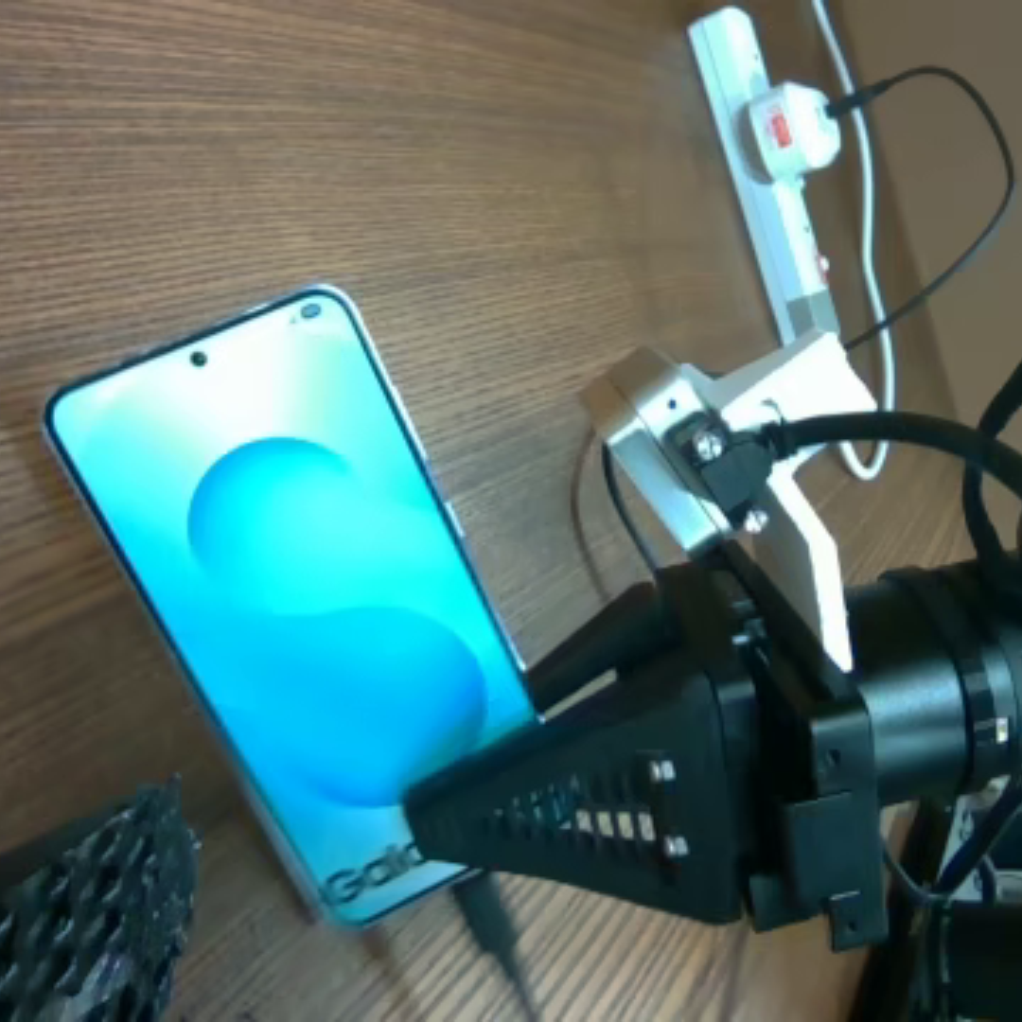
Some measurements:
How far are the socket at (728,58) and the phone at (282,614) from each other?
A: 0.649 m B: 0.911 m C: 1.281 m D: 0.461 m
D
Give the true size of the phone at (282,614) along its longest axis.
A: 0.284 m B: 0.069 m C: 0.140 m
C
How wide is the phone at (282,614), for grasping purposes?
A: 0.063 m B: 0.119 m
A
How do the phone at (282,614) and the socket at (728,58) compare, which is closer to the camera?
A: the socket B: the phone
B
